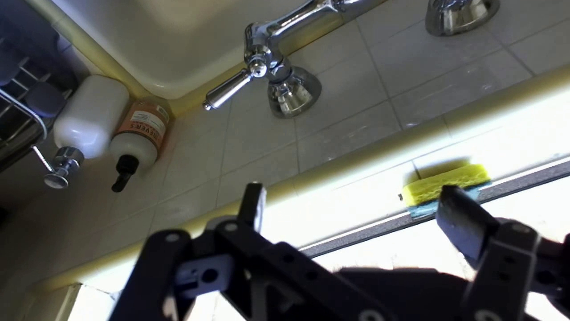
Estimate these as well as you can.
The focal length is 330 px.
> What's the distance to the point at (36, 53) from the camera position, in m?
0.446
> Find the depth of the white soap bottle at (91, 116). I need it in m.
0.457
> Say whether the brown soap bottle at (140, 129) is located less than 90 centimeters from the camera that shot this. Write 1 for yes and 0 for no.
1
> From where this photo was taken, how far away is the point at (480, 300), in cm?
7.4
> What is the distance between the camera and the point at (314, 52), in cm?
47.2
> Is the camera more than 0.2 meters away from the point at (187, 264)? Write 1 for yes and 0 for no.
0
